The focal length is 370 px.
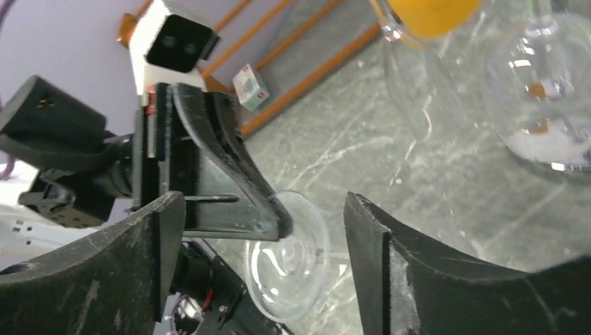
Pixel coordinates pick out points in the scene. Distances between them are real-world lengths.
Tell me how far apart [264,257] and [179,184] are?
73 millimetres

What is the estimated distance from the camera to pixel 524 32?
204 millimetres

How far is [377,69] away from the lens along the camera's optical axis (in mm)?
641

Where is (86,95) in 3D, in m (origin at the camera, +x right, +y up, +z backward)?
(-0.422, 0.144, -0.722)

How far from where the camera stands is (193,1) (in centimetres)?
78.9

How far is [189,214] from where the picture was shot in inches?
9.55

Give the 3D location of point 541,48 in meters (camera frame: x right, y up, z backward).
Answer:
(0.132, 0.064, -0.201)

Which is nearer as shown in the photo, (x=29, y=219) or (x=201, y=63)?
(x=201, y=63)

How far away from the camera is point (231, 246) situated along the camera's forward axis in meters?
0.68

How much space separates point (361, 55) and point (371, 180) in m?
0.26

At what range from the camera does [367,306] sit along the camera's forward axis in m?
0.12

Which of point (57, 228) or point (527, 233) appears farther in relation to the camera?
point (57, 228)

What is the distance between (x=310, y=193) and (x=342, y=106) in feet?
0.54

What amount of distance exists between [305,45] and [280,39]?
7.4 centimetres

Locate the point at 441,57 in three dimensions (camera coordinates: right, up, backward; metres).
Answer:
(0.221, 0.168, -0.567)

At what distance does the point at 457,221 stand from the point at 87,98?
0.70 m

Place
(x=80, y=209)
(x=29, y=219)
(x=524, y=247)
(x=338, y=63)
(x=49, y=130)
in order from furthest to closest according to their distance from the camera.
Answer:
(x=338, y=63) > (x=524, y=247) > (x=29, y=219) > (x=80, y=209) > (x=49, y=130)

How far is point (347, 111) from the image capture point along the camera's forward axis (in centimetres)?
64.0

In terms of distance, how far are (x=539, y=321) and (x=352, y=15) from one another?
77.3cm

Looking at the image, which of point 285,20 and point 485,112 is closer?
point 485,112

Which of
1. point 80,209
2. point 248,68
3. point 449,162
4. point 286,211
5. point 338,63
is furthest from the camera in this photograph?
point 248,68

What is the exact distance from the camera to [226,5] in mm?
838

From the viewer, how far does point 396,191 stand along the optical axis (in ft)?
1.69
